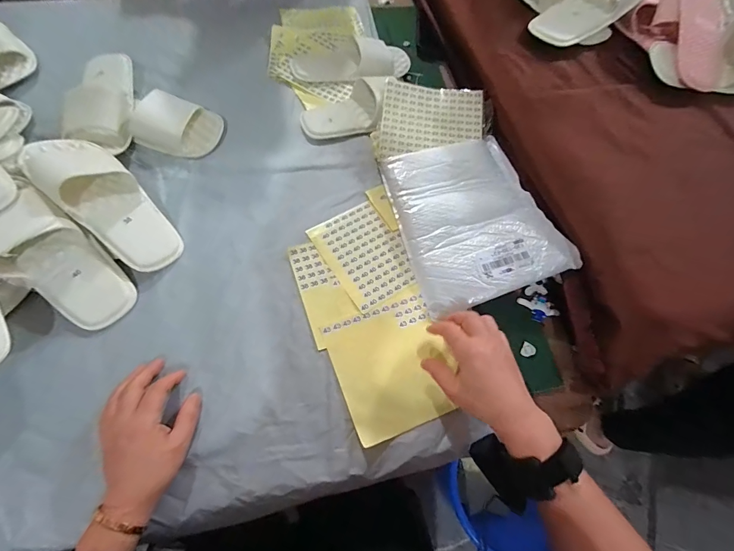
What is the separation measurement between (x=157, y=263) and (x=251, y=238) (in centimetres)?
12.8

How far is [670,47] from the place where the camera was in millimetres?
554

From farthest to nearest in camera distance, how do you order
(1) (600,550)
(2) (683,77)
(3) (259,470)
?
1. (2) (683,77)
2. (3) (259,470)
3. (1) (600,550)

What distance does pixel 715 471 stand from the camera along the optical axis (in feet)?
3.360

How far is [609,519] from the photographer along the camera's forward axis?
30.2 centimetres

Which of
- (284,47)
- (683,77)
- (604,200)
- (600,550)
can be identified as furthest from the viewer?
(284,47)

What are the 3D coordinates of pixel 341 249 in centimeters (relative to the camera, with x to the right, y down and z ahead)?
(-3.7, -3.9, 51.4)

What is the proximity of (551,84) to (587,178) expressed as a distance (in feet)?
0.589

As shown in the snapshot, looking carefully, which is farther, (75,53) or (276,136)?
(75,53)

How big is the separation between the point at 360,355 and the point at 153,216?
35.2cm

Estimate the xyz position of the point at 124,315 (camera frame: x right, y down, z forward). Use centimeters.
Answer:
(-31.5, 5.1, 45.4)

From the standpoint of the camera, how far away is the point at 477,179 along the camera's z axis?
54.5 cm

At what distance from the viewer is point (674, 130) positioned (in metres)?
0.508

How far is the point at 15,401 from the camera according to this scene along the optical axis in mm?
402

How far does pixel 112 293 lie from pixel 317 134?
1.284 ft

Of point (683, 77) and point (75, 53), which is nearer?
point (683, 77)

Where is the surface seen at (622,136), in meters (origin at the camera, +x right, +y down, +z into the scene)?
(0.373, -0.203, 0.510)

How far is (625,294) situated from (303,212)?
440mm

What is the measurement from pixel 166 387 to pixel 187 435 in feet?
0.195

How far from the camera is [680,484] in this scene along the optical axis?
1.065 meters

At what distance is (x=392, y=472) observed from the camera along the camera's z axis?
0.399 metres

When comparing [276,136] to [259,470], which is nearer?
[259,470]

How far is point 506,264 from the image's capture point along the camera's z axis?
471mm
